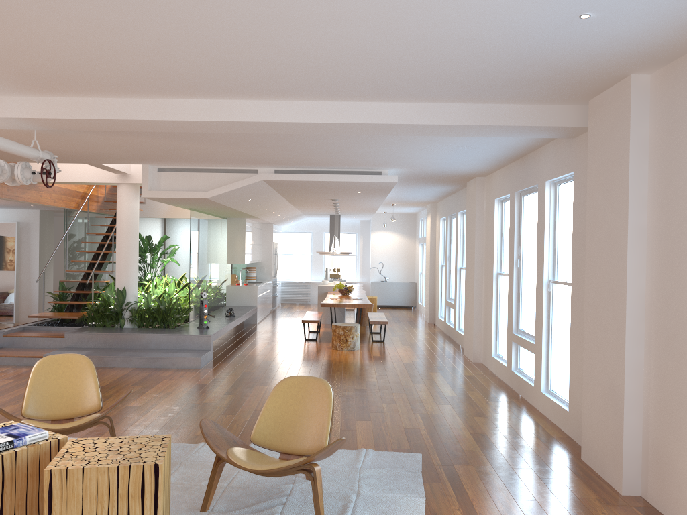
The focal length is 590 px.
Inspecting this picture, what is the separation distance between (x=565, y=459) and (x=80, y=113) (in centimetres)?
473

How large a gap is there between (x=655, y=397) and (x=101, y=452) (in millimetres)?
3332

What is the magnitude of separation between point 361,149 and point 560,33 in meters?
3.42

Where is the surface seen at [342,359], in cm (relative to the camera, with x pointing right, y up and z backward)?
(-1, -150, -873)

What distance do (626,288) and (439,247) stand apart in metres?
8.96

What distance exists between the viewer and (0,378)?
7118mm

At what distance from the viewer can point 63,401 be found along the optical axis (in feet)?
15.0

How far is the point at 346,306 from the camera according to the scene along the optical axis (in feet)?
33.1

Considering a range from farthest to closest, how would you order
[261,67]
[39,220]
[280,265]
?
[280,265] > [39,220] > [261,67]

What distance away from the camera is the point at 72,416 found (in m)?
4.54

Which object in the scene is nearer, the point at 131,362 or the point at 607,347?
the point at 607,347

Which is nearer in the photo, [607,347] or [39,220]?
[607,347]

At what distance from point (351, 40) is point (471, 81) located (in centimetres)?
115

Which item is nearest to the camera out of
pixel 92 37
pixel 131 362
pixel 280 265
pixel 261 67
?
pixel 92 37

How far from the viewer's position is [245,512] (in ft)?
11.8

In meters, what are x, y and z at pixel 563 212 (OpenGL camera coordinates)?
(2.15, 0.44, -5.81)

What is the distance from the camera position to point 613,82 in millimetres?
4116

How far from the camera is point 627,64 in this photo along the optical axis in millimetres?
3735

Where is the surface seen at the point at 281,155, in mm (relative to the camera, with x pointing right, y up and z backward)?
(-726, 1197, -6963)

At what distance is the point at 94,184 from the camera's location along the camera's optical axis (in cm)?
928

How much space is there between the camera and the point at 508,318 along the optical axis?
729cm

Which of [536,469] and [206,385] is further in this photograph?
[206,385]

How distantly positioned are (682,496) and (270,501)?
2449mm
